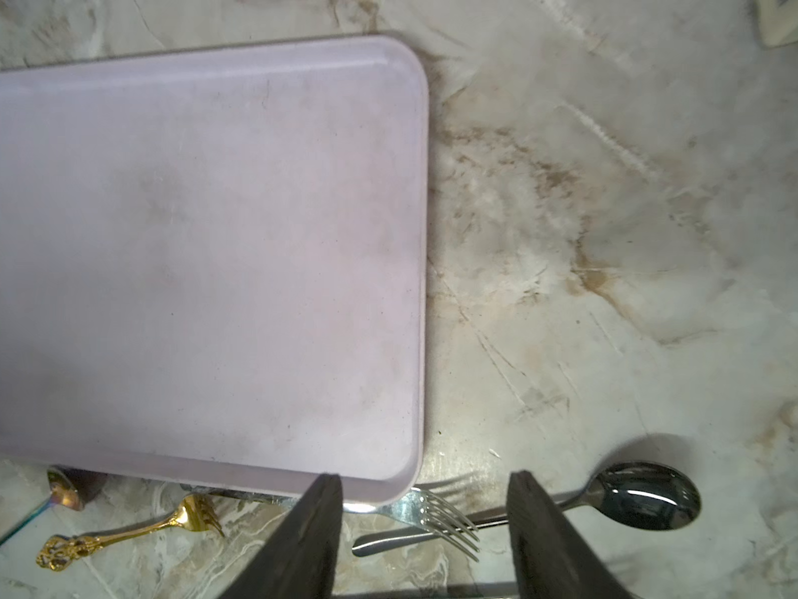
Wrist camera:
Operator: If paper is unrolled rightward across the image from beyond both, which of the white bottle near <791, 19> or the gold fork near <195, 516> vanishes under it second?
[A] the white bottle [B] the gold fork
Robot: A
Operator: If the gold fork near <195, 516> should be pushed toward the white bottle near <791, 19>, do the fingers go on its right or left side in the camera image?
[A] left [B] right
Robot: A
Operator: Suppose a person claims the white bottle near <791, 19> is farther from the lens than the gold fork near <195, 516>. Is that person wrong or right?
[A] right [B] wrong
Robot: B
